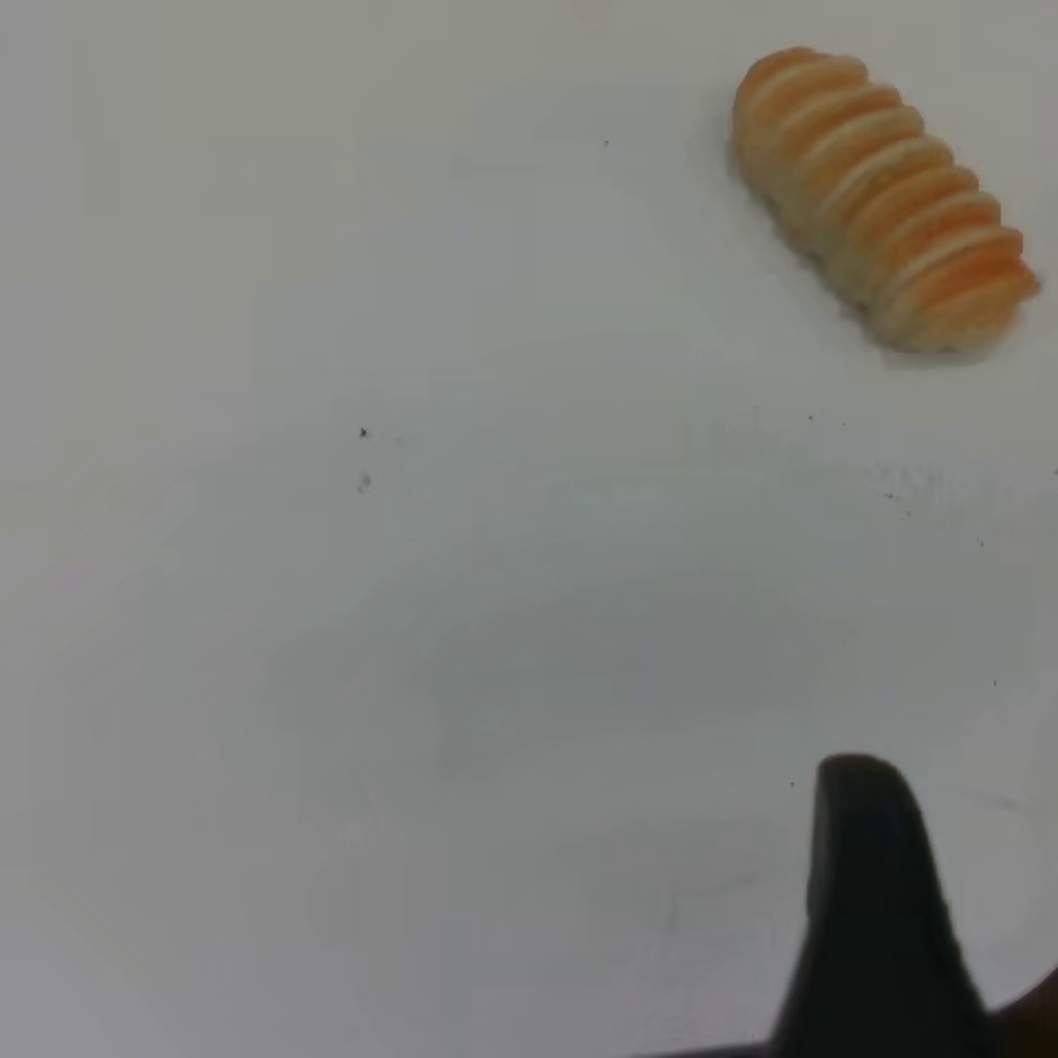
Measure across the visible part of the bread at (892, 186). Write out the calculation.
Physical size ≈ 6.0 cm
Edge pixels: (815, 256), (942, 143)
Size in pixels = √((942 − 815)² + (256 − 143)²) = 170 px
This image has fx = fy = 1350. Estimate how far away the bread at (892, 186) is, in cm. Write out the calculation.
Depth = focal length × physical size / size in pixels = 1350 × 6.0 / 170 = 47.6 cm
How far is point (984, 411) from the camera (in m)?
0.49
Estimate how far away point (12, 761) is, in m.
0.44
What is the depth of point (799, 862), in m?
0.42
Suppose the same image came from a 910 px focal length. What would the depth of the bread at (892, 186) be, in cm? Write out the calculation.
Depth = focal length × physical size / size in pixels = 910 × 6.0 / 170 = 32.1 cm
